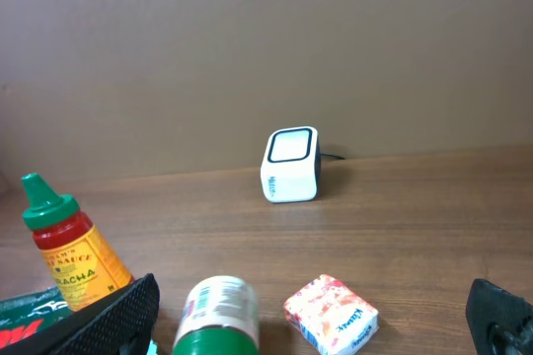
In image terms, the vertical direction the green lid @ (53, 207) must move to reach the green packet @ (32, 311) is down.
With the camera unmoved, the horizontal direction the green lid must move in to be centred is right.
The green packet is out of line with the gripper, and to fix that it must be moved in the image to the right.
